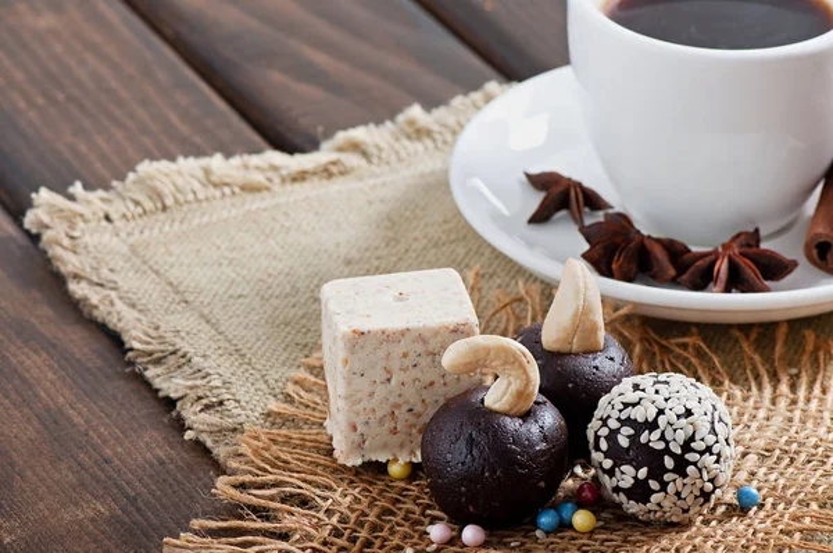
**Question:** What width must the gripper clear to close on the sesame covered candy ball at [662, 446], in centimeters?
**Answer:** 2.9

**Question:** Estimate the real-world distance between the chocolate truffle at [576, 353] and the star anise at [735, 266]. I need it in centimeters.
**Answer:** 6.7

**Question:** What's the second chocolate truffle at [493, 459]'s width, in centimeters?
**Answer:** 2.8

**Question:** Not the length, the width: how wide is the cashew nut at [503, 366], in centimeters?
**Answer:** 1.4

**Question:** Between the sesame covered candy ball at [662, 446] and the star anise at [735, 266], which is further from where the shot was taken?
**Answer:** star anise

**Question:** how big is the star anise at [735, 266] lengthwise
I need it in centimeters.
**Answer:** 2.8

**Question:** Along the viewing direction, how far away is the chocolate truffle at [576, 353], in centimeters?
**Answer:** 41.2

